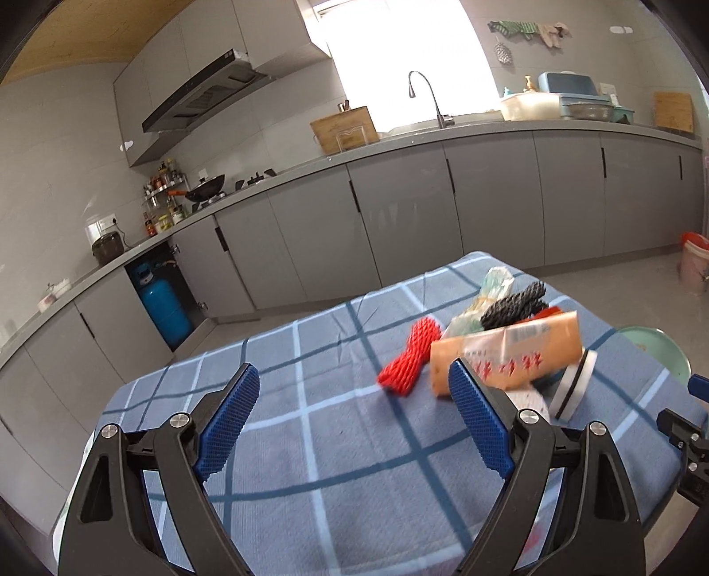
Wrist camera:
* **which farther the spot at pixel [564, 266] or the spot at pixel [360, 122]:** the spot at pixel [360, 122]
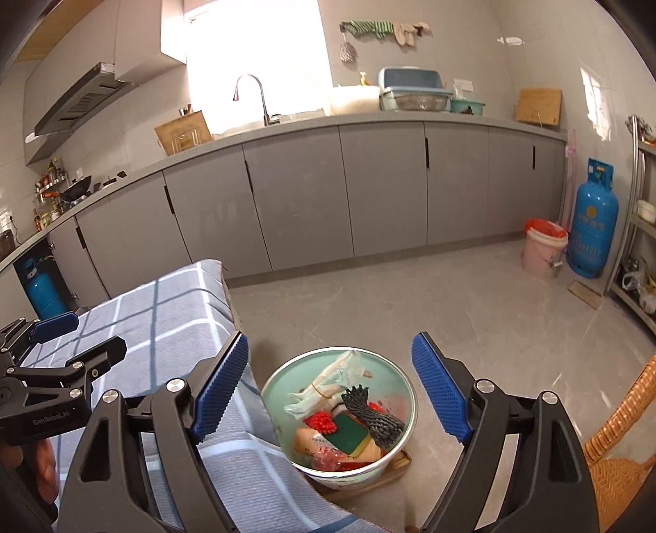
* **which farther the spot at pixel [306, 379] or the spot at pixel [479, 170]:** the spot at pixel [479, 170]
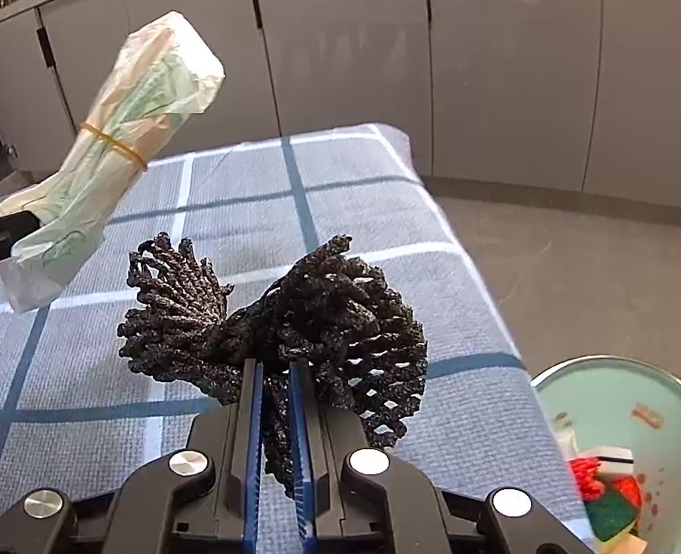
* **which farther the spot at pixel [585, 33] or the spot at pixel [62, 4]:** the spot at pixel [62, 4]
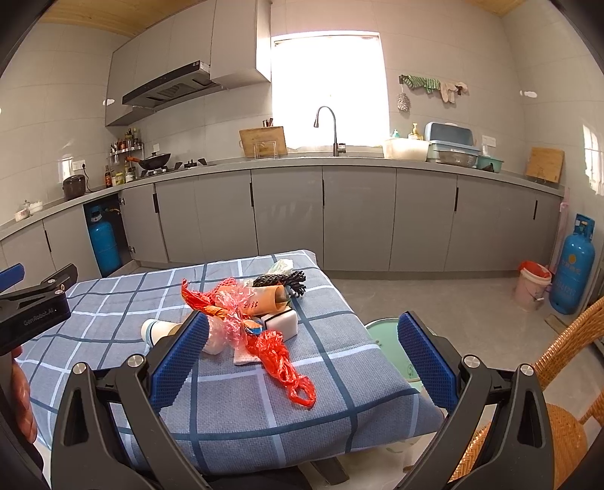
* **which farther the spot at pixel [119, 151] or the spot at pixel [372, 81]:** the spot at pixel [119, 151]
